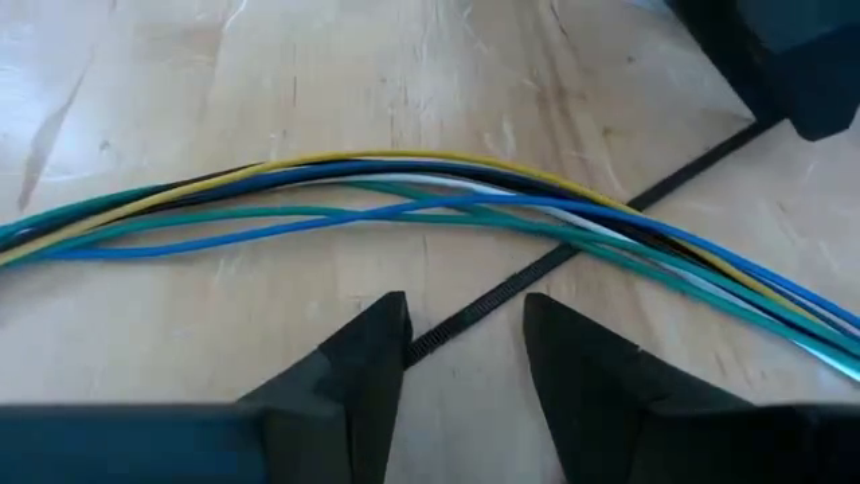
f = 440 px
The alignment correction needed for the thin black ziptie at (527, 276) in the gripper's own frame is 16 millimetres to the right and 6 millimetres up.
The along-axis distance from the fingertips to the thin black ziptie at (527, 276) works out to 10 millimetres.
